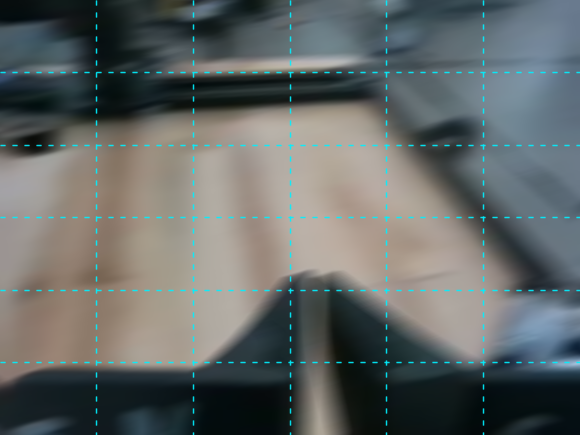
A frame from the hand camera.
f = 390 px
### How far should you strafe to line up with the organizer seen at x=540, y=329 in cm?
9.9 cm right

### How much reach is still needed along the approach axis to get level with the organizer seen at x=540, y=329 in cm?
3.9 cm

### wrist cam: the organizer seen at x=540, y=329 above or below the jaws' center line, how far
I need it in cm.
4.3 cm down

